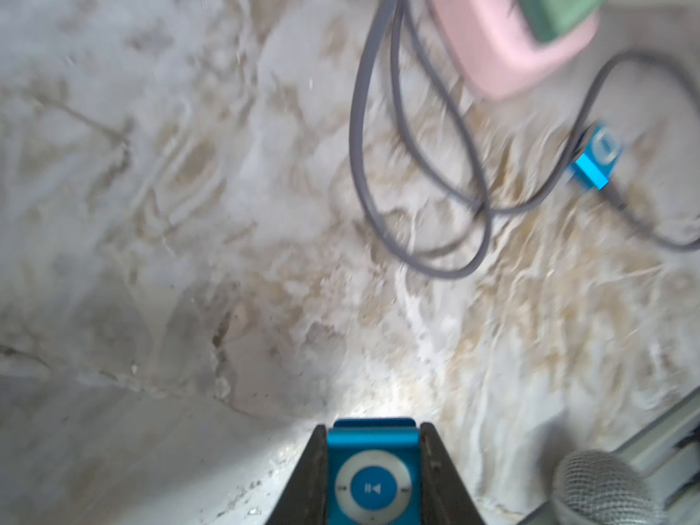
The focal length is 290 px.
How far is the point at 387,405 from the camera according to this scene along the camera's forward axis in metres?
0.149

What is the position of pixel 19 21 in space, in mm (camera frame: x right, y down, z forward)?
(-129, -89, 129)

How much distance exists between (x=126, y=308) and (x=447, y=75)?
0.660 feet

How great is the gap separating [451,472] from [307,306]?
92 mm

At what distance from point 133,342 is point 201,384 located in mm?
31

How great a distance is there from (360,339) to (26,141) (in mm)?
155

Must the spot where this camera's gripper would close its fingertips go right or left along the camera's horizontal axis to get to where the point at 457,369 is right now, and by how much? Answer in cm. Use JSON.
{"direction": "right", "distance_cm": 5.5}

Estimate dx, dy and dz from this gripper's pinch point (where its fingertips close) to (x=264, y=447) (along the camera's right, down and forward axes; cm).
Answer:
(-4.5, 2.5, 4.0)

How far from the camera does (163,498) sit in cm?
12.3

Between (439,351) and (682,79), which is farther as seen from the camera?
(682,79)

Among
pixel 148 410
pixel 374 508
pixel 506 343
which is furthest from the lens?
pixel 506 343

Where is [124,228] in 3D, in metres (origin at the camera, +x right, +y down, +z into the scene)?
(-0.093, -0.013, 0.130)

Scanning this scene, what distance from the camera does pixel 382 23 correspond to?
0.557 ft

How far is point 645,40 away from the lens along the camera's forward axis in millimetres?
232

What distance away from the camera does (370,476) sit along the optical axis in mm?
77

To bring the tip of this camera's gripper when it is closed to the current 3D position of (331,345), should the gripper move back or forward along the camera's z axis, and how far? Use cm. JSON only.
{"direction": "forward", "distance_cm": 5.2}

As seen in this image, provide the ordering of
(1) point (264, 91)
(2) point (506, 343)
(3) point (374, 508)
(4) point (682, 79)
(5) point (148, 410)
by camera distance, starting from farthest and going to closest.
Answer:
(4) point (682, 79) > (2) point (506, 343) > (1) point (264, 91) > (5) point (148, 410) > (3) point (374, 508)

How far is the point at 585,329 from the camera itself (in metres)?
0.190

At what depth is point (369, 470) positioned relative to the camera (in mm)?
78

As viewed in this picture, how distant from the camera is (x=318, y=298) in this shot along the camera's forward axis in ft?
0.479

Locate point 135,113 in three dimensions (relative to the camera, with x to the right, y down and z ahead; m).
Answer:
(-0.091, -0.059, 0.135)

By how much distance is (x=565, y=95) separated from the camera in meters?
0.203

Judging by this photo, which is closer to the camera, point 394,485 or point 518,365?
point 394,485

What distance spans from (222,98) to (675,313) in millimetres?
343

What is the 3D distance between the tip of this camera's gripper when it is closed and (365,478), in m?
0.016

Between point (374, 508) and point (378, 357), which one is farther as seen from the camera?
point (378, 357)

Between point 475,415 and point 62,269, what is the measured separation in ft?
0.670
